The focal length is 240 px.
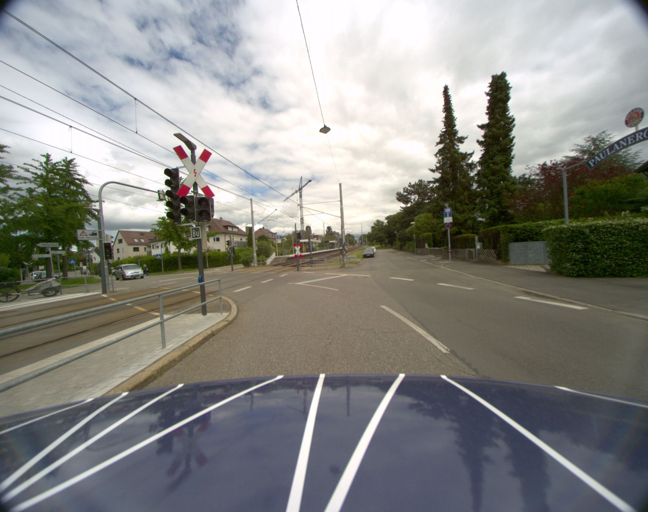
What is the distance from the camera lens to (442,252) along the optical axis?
83.0 ft

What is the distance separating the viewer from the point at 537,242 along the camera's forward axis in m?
12.9

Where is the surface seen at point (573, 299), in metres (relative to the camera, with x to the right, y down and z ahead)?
(6.73, 1.18, 6.39)

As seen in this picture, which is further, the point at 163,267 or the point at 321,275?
the point at 163,267

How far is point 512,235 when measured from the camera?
525 inches

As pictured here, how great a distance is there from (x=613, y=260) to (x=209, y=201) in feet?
42.1

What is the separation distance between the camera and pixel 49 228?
17578 mm

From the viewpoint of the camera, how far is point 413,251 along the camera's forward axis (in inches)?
1660

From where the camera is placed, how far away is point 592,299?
633cm

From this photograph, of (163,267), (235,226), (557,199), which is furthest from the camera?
(235,226)

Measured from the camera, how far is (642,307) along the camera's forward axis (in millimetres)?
5320

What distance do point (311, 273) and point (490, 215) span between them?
15170 mm

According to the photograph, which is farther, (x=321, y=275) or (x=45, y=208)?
(x=45, y=208)

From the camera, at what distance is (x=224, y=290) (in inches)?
461

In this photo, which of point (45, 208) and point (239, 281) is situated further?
point (45, 208)

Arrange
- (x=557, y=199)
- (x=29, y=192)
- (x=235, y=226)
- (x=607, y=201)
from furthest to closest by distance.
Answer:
(x=235, y=226) → (x=29, y=192) → (x=557, y=199) → (x=607, y=201)

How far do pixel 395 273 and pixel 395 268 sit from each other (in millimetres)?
3368

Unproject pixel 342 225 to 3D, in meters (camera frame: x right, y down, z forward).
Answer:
(1.71, -2.85, 22.33)

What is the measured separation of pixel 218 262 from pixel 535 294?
42351mm

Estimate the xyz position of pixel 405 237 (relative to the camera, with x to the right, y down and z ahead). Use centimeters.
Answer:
(1722, -392, 5009)

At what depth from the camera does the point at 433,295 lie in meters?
8.05

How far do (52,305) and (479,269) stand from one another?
20.8 meters

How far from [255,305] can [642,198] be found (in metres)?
17.5
